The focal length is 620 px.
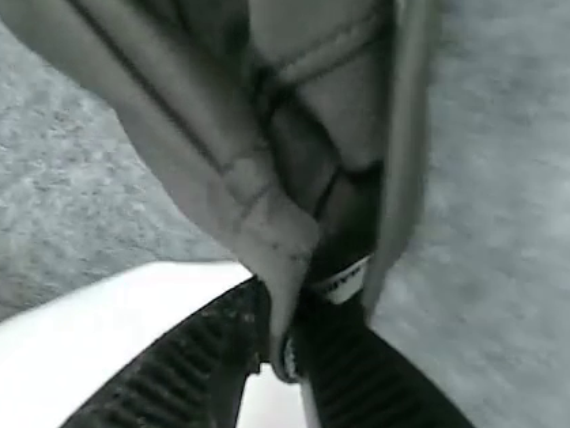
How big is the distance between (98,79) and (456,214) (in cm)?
9.3

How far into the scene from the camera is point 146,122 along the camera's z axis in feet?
0.492

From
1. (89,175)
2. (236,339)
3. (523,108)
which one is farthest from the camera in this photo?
(89,175)

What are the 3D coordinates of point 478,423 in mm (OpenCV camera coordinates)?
(58, 63, 185)

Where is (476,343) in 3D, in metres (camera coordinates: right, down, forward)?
(0.053, 0.036, 0.170)

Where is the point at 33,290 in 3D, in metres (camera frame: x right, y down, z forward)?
(-0.080, 0.024, 0.198)

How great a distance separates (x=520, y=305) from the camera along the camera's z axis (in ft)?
0.527

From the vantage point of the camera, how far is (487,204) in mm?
150

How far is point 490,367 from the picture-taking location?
173 millimetres

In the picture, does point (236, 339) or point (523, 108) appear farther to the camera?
point (523, 108)

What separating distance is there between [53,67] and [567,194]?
0.129 metres

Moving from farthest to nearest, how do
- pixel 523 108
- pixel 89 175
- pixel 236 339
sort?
pixel 89 175, pixel 523 108, pixel 236 339

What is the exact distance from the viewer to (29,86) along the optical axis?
16.3 centimetres

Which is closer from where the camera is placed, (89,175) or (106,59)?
(106,59)

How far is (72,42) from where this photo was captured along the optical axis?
0.144 m

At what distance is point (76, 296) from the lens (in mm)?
194

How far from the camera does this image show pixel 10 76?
0.163 m

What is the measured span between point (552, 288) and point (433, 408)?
0.077m

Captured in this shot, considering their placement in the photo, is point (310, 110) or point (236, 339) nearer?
point (236, 339)

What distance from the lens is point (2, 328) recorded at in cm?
20.7

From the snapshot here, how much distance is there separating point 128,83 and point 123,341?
8.5 centimetres

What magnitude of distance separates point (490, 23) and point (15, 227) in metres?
0.143
